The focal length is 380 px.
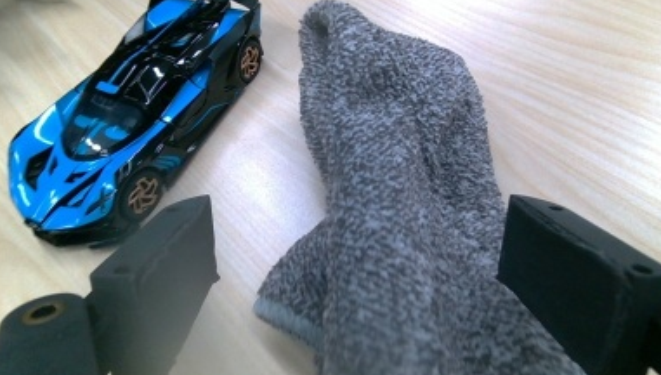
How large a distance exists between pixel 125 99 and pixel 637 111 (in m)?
0.236

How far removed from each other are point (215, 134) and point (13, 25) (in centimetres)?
19.1

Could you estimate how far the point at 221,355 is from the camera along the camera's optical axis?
134 mm

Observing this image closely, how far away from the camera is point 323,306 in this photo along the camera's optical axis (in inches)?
4.32

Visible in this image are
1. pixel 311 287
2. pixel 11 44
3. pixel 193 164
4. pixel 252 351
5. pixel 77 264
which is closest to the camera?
pixel 311 287

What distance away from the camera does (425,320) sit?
83mm

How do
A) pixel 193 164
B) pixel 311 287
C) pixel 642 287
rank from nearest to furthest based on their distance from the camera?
pixel 642 287 < pixel 311 287 < pixel 193 164

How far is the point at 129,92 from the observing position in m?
0.165

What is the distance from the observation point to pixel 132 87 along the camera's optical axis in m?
0.166

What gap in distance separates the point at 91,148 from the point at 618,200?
0.222m

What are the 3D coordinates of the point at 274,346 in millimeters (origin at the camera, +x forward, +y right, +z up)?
(134, -20, -57)

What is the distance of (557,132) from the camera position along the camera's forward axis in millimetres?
177

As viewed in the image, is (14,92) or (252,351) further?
(14,92)

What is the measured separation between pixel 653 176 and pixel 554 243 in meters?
0.127

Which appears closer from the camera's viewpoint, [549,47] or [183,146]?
[183,146]

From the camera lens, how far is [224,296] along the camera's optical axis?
145 millimetres

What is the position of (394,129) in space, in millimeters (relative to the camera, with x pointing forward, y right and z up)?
(118, 20, 18)

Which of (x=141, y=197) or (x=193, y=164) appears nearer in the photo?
(x=141, y=197)

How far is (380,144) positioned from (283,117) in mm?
96

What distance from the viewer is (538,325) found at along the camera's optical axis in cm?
9.1

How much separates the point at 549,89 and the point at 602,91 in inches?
0.99

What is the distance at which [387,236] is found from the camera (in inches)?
3.60

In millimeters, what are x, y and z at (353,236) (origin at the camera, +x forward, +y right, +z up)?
(93, 5, -12)
